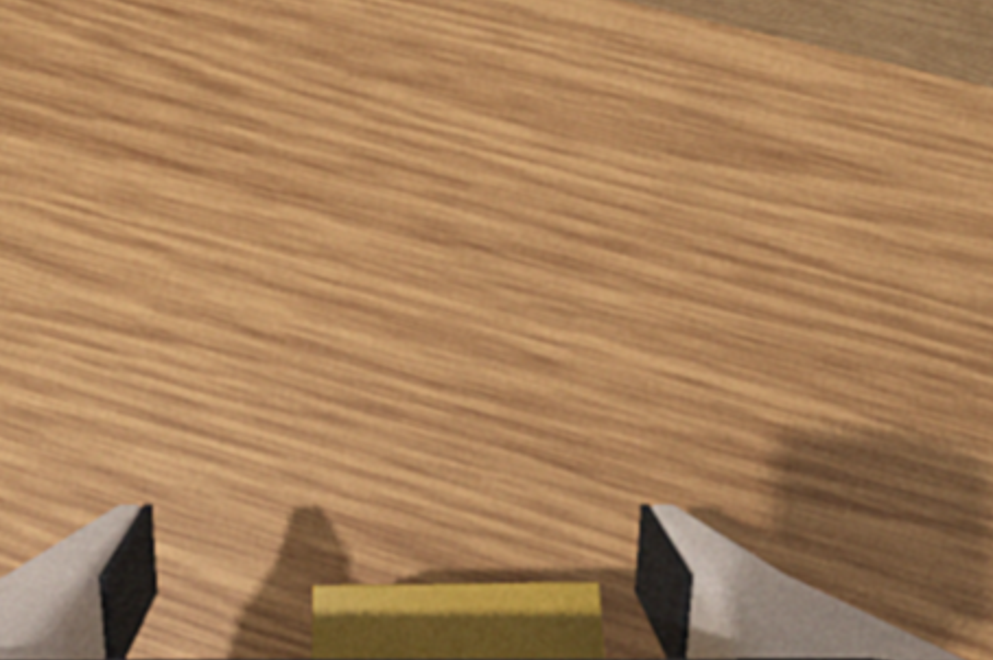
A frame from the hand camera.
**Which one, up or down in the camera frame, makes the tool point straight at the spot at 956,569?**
down

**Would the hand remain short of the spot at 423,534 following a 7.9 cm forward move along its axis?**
no

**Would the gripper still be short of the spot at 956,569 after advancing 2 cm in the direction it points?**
yes

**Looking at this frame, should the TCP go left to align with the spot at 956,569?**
no

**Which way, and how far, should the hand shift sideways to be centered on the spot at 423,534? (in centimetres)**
0.6 right

